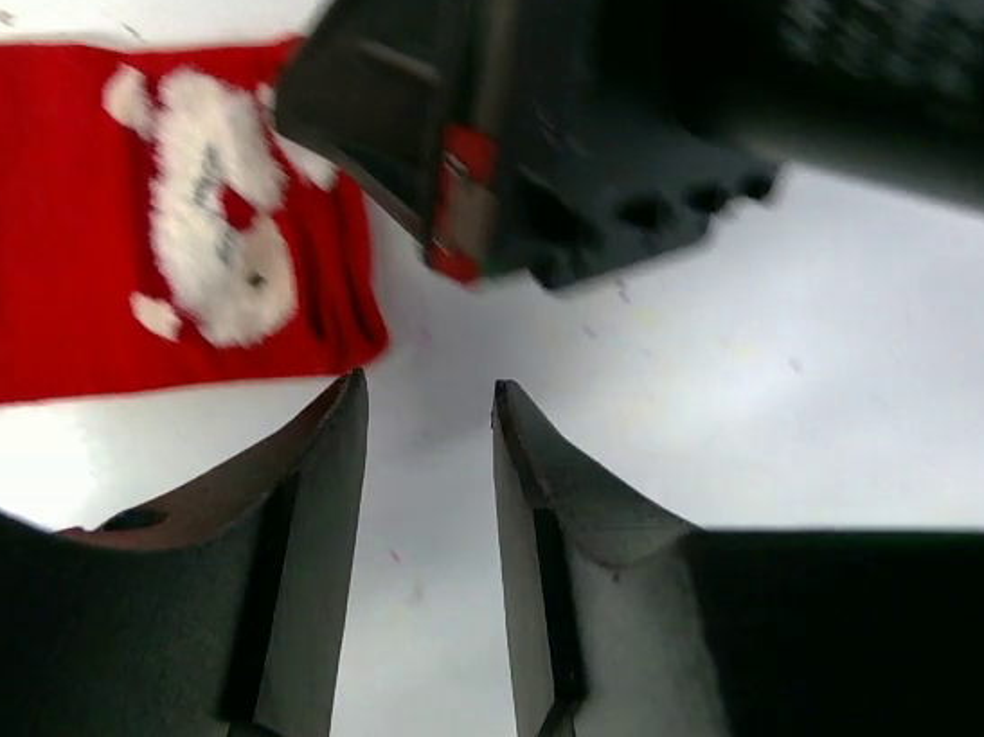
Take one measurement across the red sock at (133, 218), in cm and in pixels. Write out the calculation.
True size ≈ 7.9 cm
Edge pixels: (132, 52), (135, 388)
Size in the image = √((135 − 132)² + (388 − 52)²) = 336 px
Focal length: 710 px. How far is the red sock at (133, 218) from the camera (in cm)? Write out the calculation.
Depth = focal length × true size / size in the image = 710 × 7.9 / 336 = 16.7 cm
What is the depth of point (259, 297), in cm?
17.6
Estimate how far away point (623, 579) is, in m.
0.043
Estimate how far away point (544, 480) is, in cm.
9.0
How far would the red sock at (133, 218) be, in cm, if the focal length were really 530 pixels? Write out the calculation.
Depth = focal length × true size / size in the image = 530 × 7.9 / 336 = 12.5 cm
